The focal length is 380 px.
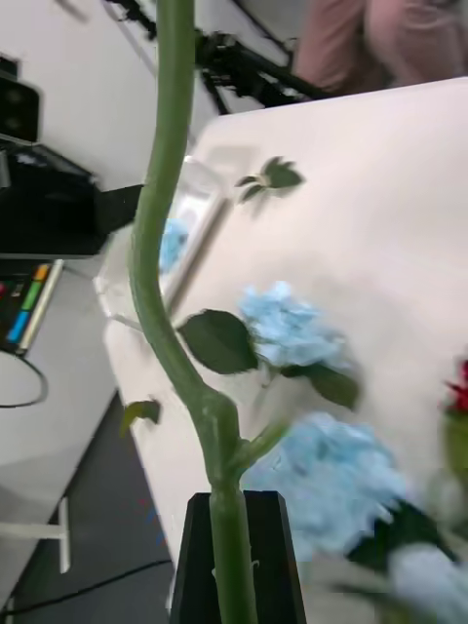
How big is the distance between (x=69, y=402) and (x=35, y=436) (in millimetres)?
342

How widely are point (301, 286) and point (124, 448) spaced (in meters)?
2.44

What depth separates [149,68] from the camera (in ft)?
7.37

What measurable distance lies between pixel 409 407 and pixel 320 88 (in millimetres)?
1166

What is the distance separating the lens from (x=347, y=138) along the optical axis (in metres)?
0.56

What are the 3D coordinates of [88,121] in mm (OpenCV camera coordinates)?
(-809, -1105, 2185)

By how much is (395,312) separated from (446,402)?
4.16 inches

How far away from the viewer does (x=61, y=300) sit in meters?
2.50

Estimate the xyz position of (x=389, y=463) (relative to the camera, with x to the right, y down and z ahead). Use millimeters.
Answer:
(141, 132, 334)

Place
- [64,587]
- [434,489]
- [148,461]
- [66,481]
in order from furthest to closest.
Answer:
1. [66,481]
2. [64,587]
3. [148,461]
4. [434,489]

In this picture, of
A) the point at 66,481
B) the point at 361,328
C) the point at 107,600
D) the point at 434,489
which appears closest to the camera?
the point at 434,489

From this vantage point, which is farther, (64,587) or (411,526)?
(64,587)

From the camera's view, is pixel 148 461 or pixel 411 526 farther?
pixel 148 461

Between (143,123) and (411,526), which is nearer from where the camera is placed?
(411,526)

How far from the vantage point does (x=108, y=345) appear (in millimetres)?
1120

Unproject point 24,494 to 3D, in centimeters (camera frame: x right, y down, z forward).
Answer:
(-156.2, 139.0, 290.3)

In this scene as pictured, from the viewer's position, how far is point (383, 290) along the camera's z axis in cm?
42.1

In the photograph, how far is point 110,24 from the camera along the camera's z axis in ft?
6.84

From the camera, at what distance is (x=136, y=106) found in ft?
7.49

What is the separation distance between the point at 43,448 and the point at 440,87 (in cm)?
315.8

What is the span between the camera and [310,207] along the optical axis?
57.6 cm

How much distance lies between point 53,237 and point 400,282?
0.34 meters

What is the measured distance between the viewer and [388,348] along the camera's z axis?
0.39 meters
